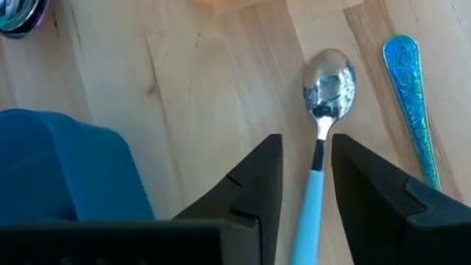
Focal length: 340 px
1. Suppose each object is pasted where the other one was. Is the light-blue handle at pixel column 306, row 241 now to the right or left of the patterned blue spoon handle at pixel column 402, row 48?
Right
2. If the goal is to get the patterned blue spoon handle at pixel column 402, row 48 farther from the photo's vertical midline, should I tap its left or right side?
Left
